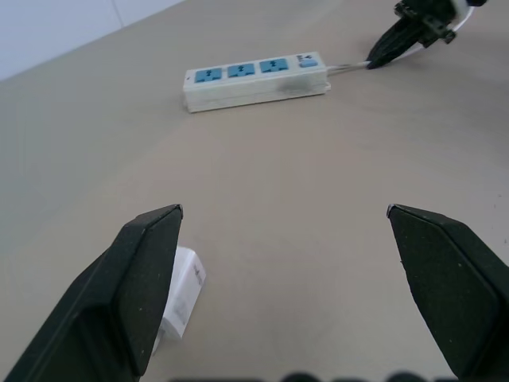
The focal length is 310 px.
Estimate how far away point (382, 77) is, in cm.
39.1
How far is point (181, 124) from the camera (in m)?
0.360
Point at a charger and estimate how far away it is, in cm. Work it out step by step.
Position in the image: (181, 296)
Opposite edges: (173, 339), (193, 251)
Apparent size = sqrt((193 - 173)**2 + (339 - 251)**2) = 90 px
Physical size ~ 5.5 cm
Depth = focal length * physical size / apparent size = 310 * 5.5 / 90 = 18.9 cm
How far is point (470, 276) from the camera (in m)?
0.064
